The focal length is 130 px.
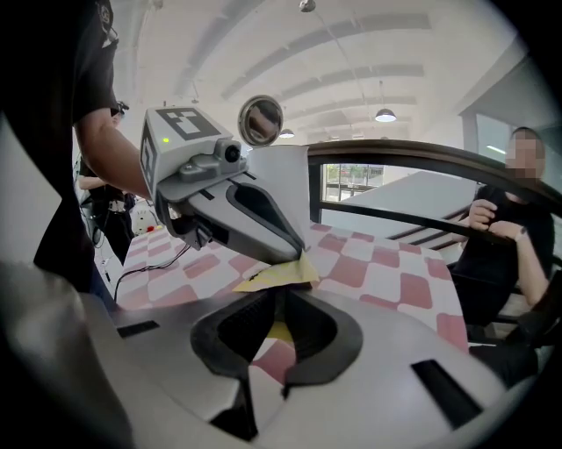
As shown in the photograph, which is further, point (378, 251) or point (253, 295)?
point (378, 251)

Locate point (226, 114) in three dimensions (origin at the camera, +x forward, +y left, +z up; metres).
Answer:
(3.703, 1.948, 3.754)

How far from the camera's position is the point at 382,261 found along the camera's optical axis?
246mm

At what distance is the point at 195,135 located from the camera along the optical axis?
0.09 metres

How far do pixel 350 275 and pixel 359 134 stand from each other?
20.669ft

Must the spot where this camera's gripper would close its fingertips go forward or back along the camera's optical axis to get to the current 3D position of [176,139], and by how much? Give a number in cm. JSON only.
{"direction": "back", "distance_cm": 3.1}

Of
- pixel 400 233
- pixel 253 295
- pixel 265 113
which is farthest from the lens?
pixel 400 233

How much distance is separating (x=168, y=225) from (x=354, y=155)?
0.50 m

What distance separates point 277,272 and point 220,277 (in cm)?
20.6

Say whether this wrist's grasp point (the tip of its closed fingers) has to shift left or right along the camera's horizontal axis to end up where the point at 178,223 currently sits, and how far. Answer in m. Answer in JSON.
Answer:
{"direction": "left", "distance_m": 0.097}

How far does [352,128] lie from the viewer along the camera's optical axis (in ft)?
14.57

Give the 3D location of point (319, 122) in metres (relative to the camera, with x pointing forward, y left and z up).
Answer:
(4.669, -1.551, 4.128)

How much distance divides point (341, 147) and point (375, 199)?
5.305ft

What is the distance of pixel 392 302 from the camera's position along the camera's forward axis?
155mm

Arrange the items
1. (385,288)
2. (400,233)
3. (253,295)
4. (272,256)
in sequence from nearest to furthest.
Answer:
(253,295) < (272,256) < (385,288) < (400,233)

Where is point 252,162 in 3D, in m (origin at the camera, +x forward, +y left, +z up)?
(0.249, 0.060, 0.117)

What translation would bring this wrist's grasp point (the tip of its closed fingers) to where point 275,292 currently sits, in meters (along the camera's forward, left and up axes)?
(-0.008, -0.001, -0.005)

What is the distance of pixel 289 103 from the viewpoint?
3.82 m

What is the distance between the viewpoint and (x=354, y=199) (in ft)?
5.88

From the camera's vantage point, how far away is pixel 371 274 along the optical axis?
218mm

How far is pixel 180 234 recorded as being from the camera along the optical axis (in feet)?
0.36

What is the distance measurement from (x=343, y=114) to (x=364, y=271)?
6152mm

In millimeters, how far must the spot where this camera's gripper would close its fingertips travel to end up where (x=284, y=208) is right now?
73

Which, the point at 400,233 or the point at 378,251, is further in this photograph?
the point at 400,233

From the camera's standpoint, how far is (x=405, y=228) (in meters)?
1.41

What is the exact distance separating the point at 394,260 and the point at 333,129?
21.322 feet
